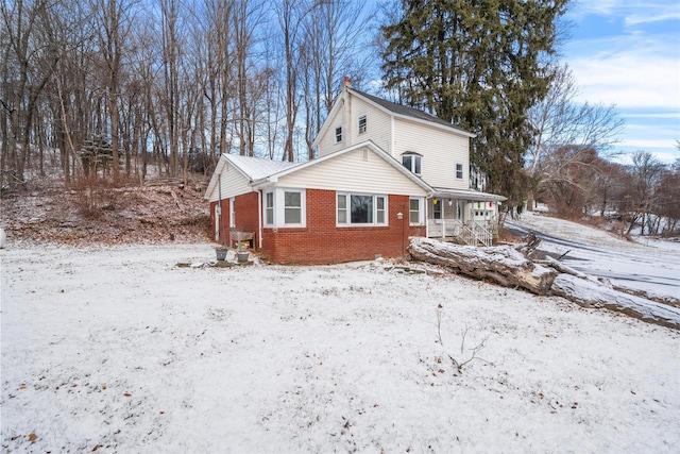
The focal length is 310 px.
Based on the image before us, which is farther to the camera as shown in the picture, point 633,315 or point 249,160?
point 249,160

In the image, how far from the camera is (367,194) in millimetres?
12062

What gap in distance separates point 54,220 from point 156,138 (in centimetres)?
1423

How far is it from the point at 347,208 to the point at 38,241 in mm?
12845

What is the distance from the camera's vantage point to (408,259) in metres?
10.8

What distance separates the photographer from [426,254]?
9.99 m

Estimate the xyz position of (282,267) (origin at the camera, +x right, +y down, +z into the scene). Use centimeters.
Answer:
(-181, 127, 986)

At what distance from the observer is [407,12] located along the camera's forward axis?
21.9m

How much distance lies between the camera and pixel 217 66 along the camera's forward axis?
21953 mm

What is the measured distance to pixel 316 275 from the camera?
8.58 metres

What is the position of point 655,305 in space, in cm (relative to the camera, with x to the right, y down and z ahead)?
(595, 149, 594)

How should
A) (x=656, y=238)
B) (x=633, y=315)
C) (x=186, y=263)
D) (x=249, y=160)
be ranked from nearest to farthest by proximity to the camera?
(x=633, y=315), (x=186, y=263), (x=249, y=160), (x=656, y=238)

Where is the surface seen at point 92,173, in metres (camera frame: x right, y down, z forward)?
(-13.33, -2.87, 16.97)

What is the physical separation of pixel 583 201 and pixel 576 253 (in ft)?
110

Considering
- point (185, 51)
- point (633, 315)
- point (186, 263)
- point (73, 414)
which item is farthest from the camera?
point (185, 51)

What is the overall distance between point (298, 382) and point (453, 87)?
2137 centimetres

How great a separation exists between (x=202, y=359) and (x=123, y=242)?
1345 centimetres

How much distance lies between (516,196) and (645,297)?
14.8 m

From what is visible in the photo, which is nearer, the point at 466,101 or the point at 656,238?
the point at 466,101

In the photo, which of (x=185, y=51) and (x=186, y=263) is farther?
(x=185, y=51)

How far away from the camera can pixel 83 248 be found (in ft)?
41.6

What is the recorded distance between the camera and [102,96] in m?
20.7

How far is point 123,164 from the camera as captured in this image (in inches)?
1074
